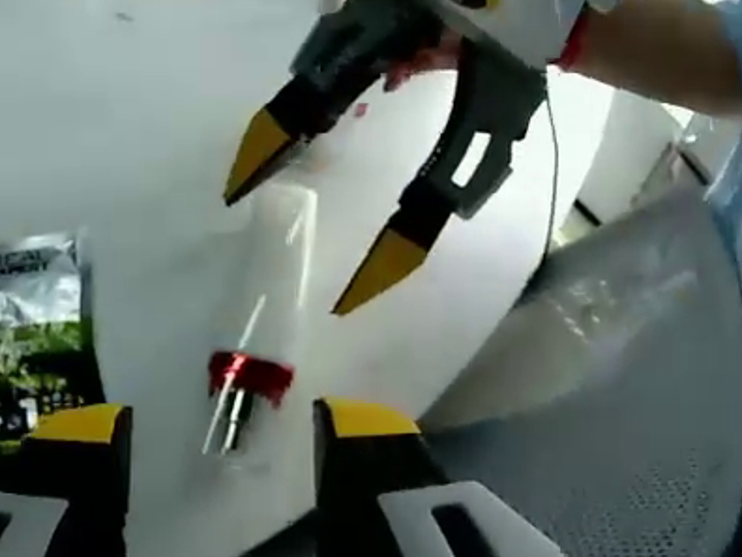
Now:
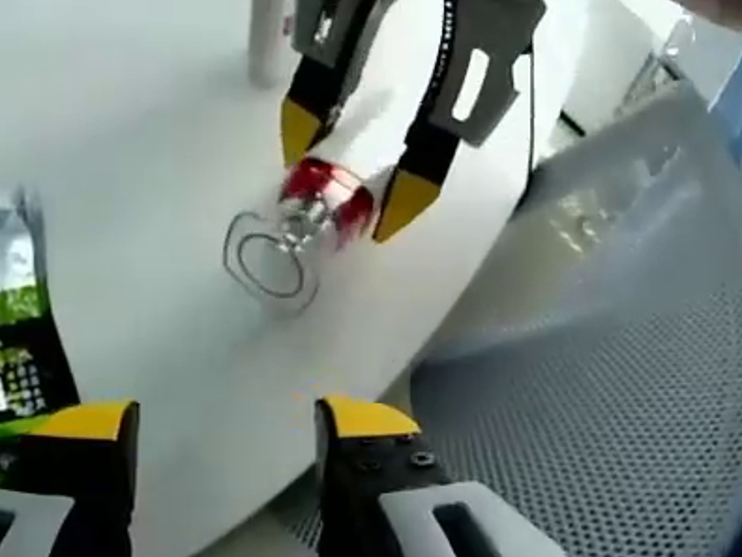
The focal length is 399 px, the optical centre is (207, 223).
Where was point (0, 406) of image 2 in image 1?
[32, 424]
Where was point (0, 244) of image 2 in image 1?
[49, 279]
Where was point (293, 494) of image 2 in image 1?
[294, 532]
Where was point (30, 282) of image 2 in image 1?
[75, 318]
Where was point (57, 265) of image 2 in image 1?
[102, 308]
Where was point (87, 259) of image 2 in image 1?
[129, 305]
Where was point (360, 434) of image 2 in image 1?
on the gripper
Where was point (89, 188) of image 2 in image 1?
[136, 241]
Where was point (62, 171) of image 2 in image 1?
[112, 221]
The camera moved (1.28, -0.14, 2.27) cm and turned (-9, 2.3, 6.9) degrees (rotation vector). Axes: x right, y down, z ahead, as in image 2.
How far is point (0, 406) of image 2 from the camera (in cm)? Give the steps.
In image 1: (32, 424)
Lens distortion: too large to triangulate
Depth ≈ 14.8 cm
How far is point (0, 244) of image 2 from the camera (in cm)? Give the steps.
In image 1: (49, 279)
Lens distortion: too large to triangulate
Depth ≈ 19.5 cm
